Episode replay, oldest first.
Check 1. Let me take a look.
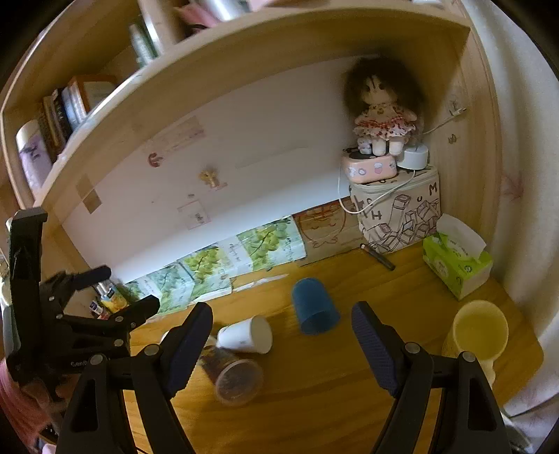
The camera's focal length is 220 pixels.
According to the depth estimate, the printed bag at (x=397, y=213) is 392 millimeters from the camera.
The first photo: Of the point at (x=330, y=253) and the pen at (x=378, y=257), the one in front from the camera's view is the pen at (x=378, y=257).
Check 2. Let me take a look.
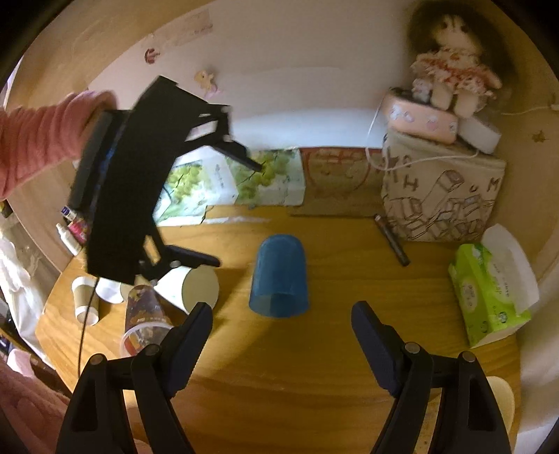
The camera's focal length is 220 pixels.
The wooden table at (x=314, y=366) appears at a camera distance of 215 millimeters.
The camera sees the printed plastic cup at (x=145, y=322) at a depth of 198 millimeters.
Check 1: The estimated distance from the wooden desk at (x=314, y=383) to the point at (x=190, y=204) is 479 millimeters.
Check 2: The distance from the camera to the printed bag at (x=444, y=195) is 233 millimeters.
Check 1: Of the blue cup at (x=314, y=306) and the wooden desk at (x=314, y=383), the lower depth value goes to the wooden desk.
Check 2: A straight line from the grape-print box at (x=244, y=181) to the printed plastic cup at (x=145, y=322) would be 349 millimeters long.
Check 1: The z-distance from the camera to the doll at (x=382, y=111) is 322 millimeters.
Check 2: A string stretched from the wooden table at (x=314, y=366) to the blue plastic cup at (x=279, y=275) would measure 114 millimeters.
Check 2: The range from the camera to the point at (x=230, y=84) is 292 millimeters.
